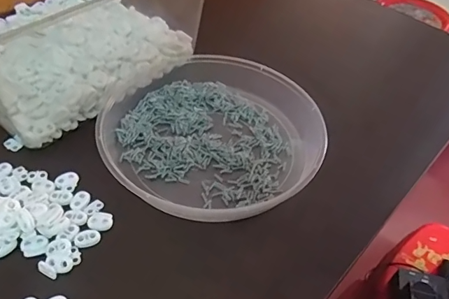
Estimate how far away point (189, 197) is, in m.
0.436
